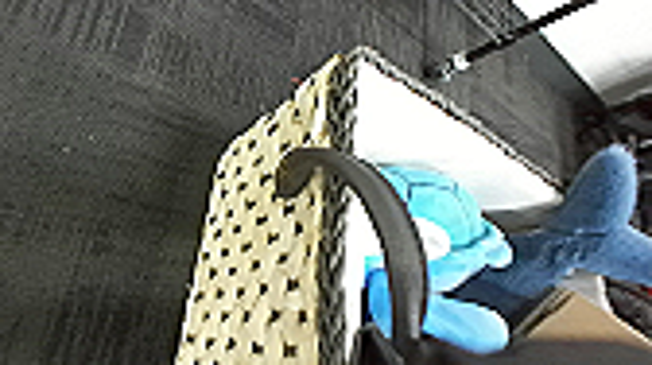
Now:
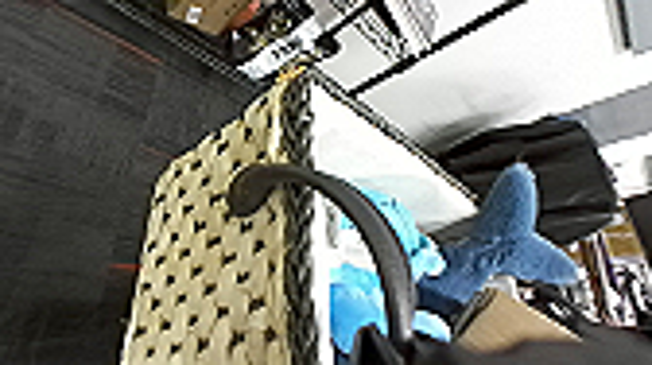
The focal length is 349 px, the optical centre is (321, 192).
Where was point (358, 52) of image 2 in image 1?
hidden
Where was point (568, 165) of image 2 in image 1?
out of view
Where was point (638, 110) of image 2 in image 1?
out of view
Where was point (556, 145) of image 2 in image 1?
out of view
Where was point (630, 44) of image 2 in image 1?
out of view
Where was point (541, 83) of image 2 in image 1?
out of view
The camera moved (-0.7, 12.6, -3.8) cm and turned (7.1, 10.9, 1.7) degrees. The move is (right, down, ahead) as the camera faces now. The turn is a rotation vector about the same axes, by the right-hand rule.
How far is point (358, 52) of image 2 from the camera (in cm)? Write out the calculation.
Same point in image 1: hidden, so can't triangulate
Depth by eye ≈ 145.6 cm
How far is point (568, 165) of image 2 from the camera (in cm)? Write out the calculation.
Same point in image 1: out of view, so can't triangulate
Depth by eye ≈ 138.5 cm
